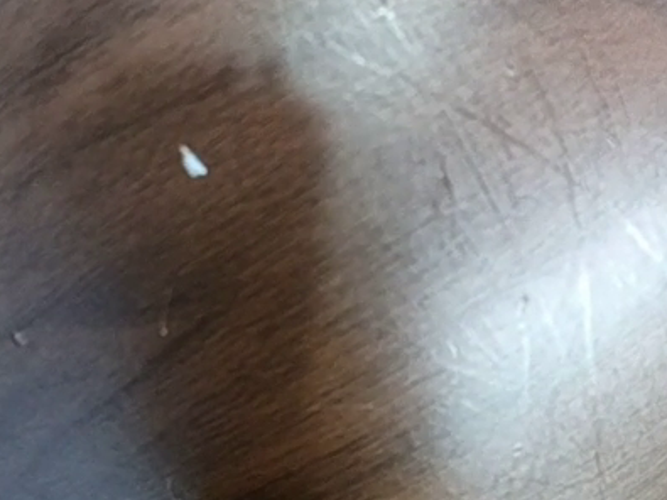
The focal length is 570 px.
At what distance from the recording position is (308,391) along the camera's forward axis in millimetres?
83

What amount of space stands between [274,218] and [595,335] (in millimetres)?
54

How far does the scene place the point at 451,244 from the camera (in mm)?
79

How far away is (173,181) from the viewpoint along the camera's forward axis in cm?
7.4

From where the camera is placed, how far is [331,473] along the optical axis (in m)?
0.086

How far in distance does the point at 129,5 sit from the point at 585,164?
0.223 ft

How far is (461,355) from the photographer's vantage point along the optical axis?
0.083 metres

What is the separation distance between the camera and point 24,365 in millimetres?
78

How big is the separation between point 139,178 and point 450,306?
0.047m

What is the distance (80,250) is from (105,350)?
16 mm

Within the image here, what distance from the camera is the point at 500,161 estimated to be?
7.7 centimetres

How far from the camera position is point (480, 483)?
0.089 m

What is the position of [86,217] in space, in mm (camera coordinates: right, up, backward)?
(-34, 5, -74)

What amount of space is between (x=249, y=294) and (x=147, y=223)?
0.017 meters

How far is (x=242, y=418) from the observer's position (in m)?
0.083

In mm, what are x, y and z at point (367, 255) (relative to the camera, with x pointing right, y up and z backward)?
(5, -1, -79)

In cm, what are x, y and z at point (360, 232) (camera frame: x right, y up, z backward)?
(0.4, 0.2, -7.8)
